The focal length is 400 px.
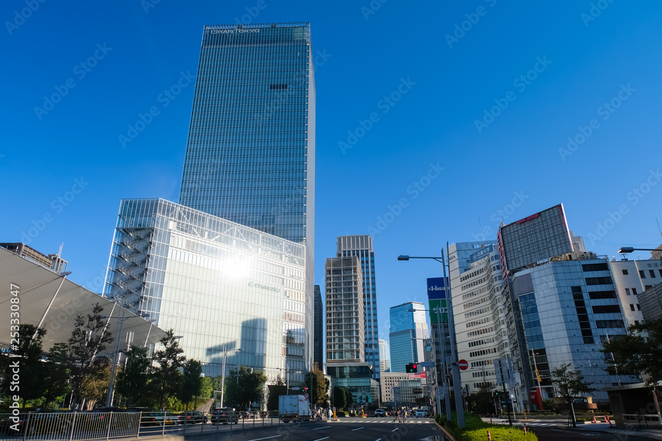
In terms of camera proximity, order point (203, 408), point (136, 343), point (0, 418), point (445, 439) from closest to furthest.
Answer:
point (0, 418)
point (445, 439)
point (136, 343)
point (203, 408)

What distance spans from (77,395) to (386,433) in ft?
79.7

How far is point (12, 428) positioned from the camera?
15.0m

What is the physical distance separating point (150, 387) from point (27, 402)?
435 inches

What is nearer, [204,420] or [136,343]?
[204,420]

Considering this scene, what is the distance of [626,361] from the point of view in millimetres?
23359

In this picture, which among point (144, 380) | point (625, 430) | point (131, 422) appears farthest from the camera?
point (144, 380)

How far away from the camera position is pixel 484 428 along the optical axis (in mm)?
17000

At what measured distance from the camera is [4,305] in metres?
26.9

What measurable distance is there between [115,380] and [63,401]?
6397mm

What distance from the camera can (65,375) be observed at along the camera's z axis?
1206 inches

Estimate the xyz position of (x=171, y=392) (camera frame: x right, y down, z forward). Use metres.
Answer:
(-18.40, 19.81, 46.34)

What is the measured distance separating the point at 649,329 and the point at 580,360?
219 ft

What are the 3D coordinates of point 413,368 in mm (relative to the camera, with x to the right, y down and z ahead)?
(6929, 12466, 33844)

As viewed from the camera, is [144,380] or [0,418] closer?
[0,418]

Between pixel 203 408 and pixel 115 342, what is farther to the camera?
pixel 203 408

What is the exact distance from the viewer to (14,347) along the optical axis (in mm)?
28250

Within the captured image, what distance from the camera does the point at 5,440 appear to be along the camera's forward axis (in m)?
14.0

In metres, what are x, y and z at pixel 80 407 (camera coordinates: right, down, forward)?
(-26.30, 19.66, 42.25)

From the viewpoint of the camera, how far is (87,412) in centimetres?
1808

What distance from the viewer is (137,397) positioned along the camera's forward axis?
146 ft

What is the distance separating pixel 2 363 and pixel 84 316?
9.05m

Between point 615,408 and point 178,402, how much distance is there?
55.5 metres
